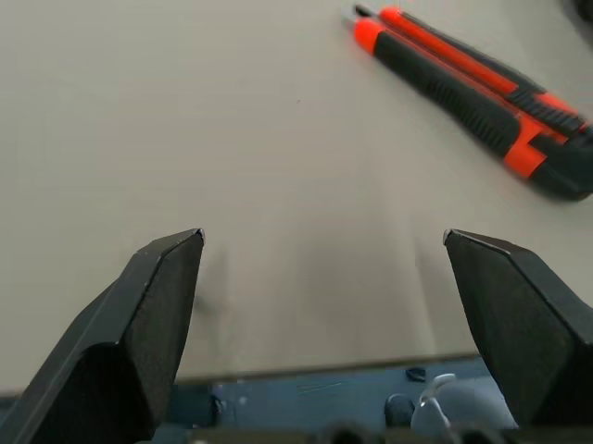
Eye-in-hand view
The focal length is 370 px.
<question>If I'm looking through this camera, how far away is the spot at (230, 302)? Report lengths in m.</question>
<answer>0.121</answer>
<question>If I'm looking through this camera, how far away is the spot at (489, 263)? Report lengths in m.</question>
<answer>0.080</answer>
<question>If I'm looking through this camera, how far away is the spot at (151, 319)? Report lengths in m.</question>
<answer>0.066</answer>
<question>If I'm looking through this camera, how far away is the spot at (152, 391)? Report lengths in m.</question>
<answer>0.066</answer>
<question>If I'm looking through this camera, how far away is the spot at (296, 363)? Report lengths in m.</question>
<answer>0.112</answer>
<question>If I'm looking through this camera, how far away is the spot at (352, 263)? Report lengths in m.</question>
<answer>0.127</answer>
